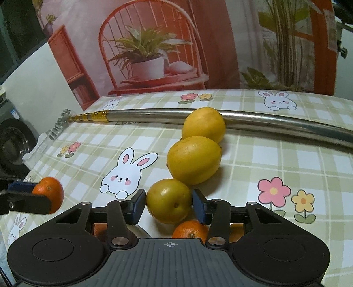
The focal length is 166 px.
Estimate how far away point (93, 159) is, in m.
0.30
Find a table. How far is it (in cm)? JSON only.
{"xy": [275, 159], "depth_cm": 18.2}
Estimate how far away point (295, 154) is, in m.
0.17
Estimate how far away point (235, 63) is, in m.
0.46
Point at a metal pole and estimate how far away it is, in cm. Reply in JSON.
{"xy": [265, 120], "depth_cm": 20.3}
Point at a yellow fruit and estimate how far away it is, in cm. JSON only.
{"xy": [168, 204], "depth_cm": 12.4}
